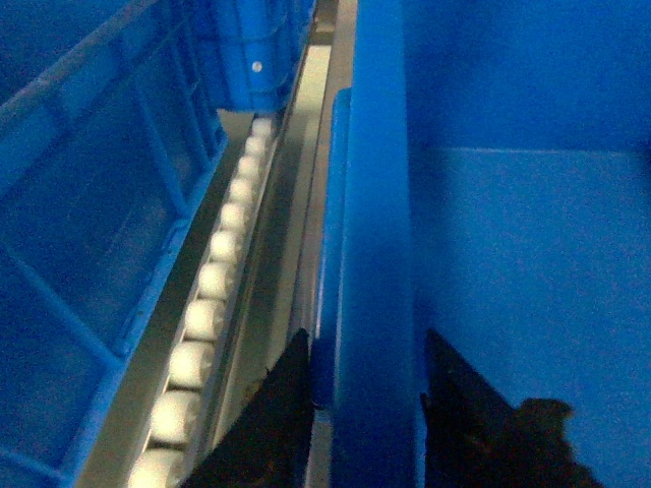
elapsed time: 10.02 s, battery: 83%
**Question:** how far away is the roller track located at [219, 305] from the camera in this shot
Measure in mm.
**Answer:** It's about 316 mm away.

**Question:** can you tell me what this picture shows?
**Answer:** a close, slightly blurry view of blue plastic bins beside a metal track with a line of white rollers, with dark gripper fingers reaching in at the bottom.

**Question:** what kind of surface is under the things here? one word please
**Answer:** rollers

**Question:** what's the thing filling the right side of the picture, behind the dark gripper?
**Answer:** a blue plastic bin

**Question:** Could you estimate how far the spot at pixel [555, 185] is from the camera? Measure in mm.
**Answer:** It's roughly 280 mm from the lens.

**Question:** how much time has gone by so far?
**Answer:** 10.02 s have gone by.

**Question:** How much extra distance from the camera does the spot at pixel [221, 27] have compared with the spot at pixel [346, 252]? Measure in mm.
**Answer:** Around 288 mm, I think.

